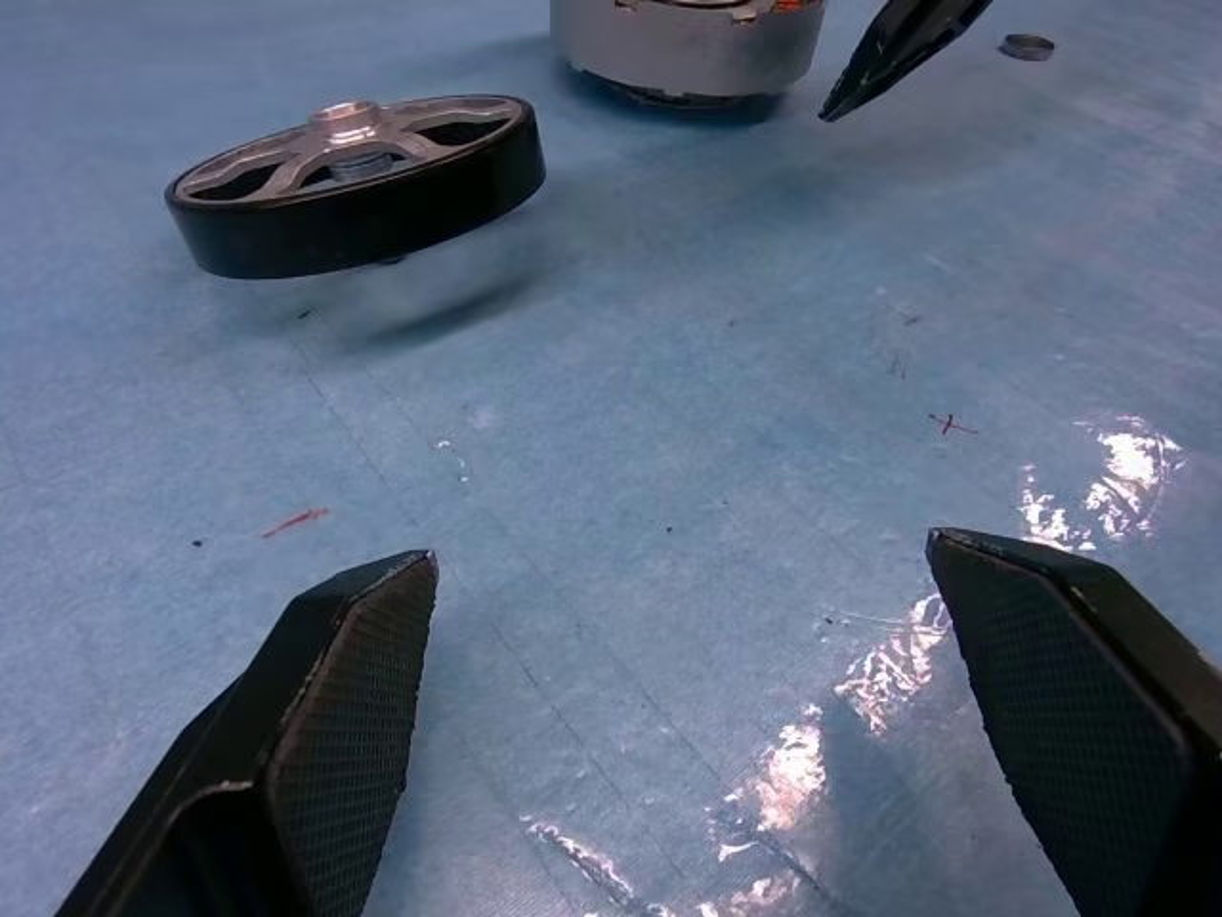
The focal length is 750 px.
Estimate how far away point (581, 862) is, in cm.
9.6
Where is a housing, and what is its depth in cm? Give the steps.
Position in the image: (690, 42)
Endpoints: (560, 55), (812, 55)
Span in pixels = 812 - 560 = 252 px
Physical span ≈ 8.3 cm
Depth = focal length × physical span / span in pixels = 750 × 8.3 / 252 = 24.7 cm
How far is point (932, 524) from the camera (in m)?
0.139
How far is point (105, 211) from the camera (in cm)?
19.8
